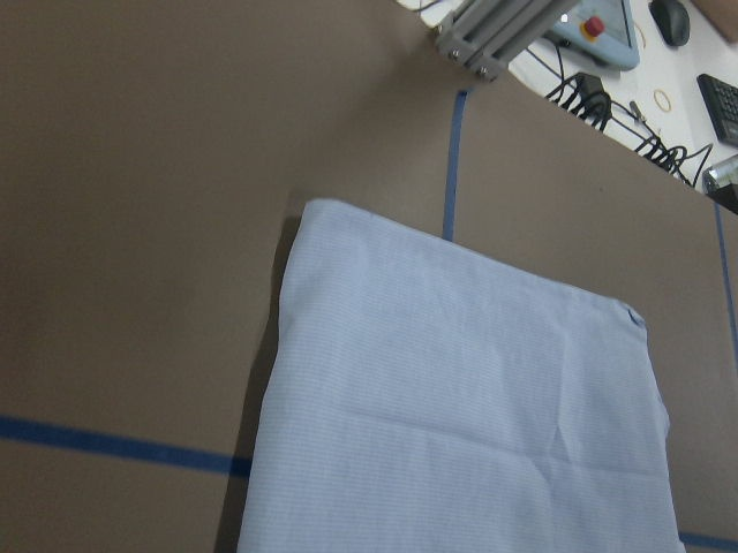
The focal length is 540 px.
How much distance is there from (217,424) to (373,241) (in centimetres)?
14.9

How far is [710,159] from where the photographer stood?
93.5 cm

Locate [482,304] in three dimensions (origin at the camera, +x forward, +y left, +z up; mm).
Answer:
(392, -83, -18)

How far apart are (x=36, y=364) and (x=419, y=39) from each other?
1.265ft

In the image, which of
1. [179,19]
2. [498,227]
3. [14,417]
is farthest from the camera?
[498,227]

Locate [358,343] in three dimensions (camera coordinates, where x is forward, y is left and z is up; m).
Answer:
(0.335, 0.007, -0.040)

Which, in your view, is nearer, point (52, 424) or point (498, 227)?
point (52, 424)

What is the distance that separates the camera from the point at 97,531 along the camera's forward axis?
244mm

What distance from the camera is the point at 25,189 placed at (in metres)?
0.274

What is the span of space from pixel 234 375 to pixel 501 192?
280mm

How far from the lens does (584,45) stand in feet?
2.554

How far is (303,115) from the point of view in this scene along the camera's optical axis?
0.380 metres

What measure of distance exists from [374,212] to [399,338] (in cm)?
9.4

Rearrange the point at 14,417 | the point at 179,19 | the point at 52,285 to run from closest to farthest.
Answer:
the point at 14,417
the point at 52,285
the point at 179,19

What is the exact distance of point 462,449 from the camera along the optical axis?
35.4 cm

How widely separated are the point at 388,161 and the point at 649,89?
0.715m

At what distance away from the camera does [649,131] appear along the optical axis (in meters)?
0.852

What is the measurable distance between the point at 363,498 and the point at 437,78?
34.3 cm

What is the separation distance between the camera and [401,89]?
1.438ft

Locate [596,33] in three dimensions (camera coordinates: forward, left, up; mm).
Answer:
(775, -329, 356)

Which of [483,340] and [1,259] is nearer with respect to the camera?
[1,259]

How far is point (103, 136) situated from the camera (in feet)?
0.994
